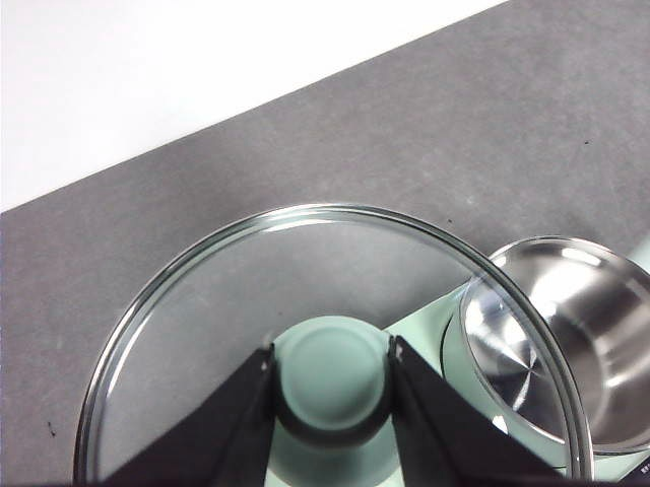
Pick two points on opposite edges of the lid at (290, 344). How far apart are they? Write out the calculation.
True size ≈ 15.4 cm
Endpoints: (107, 344), (556, 344)
Apparent size = 556 - 107 = 449 px
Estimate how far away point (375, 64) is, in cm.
67.7
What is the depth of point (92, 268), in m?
0.515
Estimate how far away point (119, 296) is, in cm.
49.7
